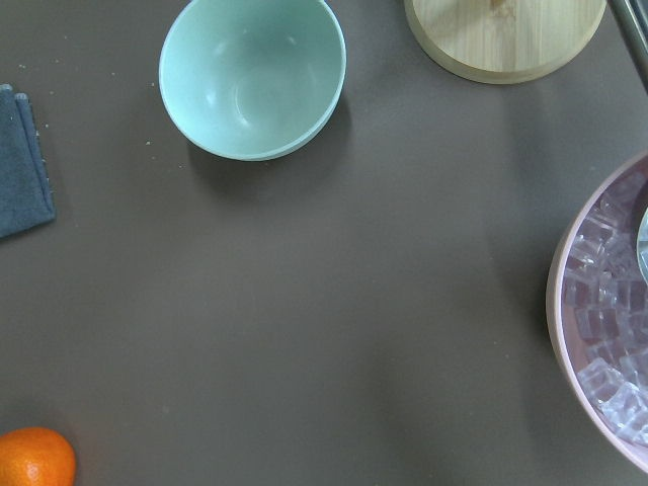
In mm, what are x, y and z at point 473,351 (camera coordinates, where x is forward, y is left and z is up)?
(344, -109, -81)

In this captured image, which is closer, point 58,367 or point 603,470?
point 603,470

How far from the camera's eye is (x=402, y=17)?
0.375 m

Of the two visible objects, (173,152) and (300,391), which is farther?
(173,152)

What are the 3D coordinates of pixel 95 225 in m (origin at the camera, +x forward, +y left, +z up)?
(0.394, 0.193, 0.014)

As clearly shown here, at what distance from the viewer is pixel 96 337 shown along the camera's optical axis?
0.384 metres

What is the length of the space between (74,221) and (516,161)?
0.362 metres

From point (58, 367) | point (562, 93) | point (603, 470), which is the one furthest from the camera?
point (58, 367)

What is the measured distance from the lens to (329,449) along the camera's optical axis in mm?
351

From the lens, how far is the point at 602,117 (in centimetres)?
34.7

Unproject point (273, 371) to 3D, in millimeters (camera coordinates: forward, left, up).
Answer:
(362, 40, -100)

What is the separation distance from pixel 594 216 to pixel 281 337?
229 mm

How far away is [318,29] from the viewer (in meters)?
0.338

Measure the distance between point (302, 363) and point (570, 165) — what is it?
25.0 cm

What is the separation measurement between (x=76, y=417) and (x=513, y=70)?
438mm

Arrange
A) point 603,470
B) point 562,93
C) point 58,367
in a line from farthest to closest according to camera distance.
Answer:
point 58,367, point 562,93, point 603,470

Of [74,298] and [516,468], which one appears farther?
[74,298]

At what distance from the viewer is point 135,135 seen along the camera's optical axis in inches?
15.61

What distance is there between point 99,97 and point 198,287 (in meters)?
0.188

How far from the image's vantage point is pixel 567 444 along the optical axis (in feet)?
1.079

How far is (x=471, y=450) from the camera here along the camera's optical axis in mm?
337

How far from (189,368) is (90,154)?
20.0 centimetres

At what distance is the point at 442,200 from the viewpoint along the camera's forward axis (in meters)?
0.357
